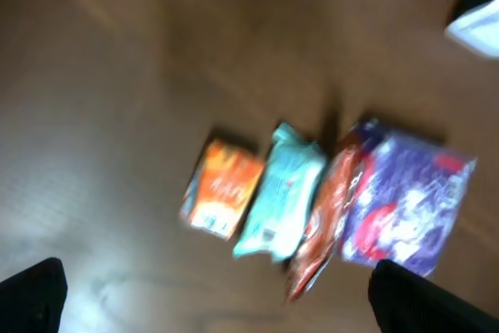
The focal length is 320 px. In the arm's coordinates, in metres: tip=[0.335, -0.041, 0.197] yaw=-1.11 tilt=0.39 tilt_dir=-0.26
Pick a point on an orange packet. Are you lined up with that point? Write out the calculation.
Orange packet: at (221, 186)
Where the gripper would land: (156, 162)
Error right in the image ≈ 0.053 m
Error up in the image ≈ -0.017 m
Image right, in the arm's axes = (cos(yaw), sin(yaw)) = (cos(-1.11), sin(-1.11)) = (0.445, -0.896)
Image up, in the arm's axes = (-sin(yaw), cos(yaw)) = (0.896, 0.445)
Move = error right × image right + error up × image up = 0.053 × (0.445, -0.896) + (-0.017) × (0.896, 0.445) = (0.008, -0.055) m
Target = tip + move = (0.335, -0.041) + (0.008, -0.055) = (0.343, -0.096) m
Length of the move = √(0.008² + (-0.055)²) = 0.056 m
Lined up (within 0.02 m)? 0.056 ≥ 0.02, so no
